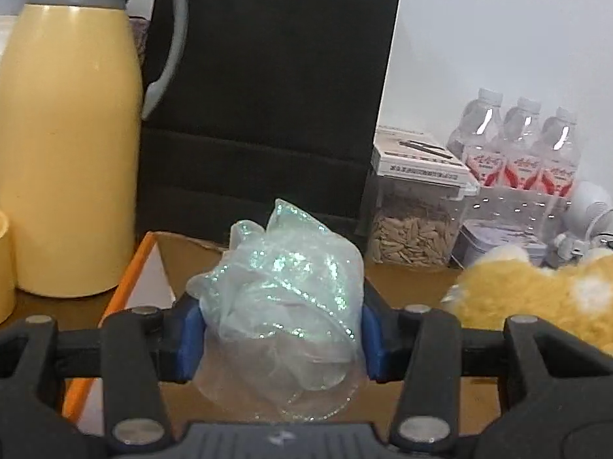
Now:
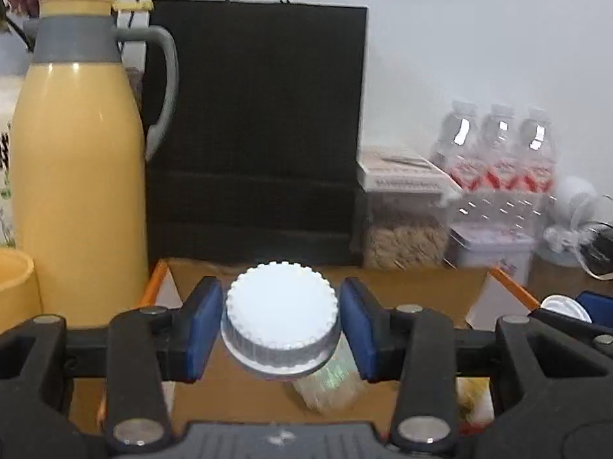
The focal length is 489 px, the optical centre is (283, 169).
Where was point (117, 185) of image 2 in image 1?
[107, 145]
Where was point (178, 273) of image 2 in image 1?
[167, 248]
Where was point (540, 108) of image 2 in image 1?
[566, 107]
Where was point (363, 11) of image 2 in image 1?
out of view
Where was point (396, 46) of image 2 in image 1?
[425, 22]
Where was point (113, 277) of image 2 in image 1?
[95, 245]
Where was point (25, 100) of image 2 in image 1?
[15, 43]
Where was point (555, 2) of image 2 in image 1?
out of view
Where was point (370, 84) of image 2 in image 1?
[393, 59]
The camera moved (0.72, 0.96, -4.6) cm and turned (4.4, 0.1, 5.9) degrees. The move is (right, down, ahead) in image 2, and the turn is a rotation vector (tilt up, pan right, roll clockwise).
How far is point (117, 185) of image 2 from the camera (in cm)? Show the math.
Same point in image 1: (107, 145)
Lens distortion: too large to triangulate
Depth by eye ≈ 43.2 cm
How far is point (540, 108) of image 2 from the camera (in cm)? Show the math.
Same point in image 1: (566, 107)
Lens distortion: too large to triangulate
Depth by eye ≈ 67.3 cm
